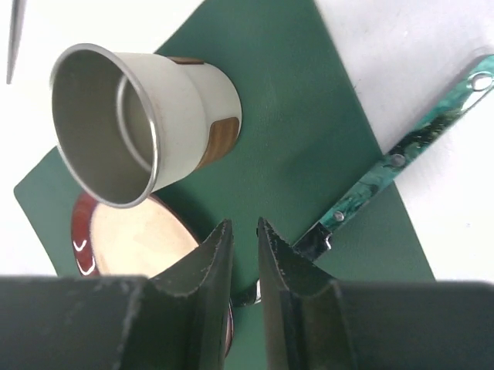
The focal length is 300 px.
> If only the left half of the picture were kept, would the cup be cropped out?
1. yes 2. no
2
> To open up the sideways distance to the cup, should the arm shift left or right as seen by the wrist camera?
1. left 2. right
2
